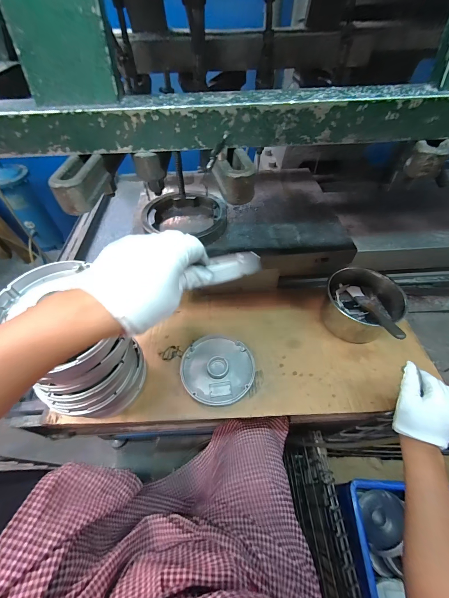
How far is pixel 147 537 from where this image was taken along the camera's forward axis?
1.486 ft

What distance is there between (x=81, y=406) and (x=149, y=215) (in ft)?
1.15

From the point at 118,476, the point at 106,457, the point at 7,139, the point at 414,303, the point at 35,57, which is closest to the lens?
the point at 35,57

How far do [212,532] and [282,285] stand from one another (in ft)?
1.56

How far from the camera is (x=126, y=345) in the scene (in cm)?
37.1

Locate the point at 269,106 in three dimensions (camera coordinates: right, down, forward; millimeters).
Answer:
(39, -165, 219)

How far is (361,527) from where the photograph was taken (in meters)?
0.65

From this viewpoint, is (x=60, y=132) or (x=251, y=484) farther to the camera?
(x=251, y=484)

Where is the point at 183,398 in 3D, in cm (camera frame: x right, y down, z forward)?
(-7.7, 18.7, 47.7)

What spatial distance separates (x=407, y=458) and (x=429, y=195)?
0.62 meters

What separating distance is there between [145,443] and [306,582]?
82.0cm

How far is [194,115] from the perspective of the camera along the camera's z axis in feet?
0.73

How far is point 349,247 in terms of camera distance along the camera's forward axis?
47.4 centimetres

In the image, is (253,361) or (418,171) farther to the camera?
(253,361)

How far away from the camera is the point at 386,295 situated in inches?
21.36

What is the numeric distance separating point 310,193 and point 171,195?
312 mm

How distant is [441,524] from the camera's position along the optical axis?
32.7 centimetres

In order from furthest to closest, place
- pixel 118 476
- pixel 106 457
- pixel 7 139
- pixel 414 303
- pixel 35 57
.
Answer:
1. pixel 106 457
2. pixel 414 303
3. pixel 118 476
4. pixel 7 139
5. pixel 35 57

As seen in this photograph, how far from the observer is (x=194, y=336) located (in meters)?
0.55

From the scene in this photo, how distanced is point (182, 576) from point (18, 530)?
0.23 meters

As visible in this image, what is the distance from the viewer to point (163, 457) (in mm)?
1018

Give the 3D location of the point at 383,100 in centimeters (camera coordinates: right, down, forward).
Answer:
(13.6, -17.0, 21.8)

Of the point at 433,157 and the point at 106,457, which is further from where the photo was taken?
the point at 106,457
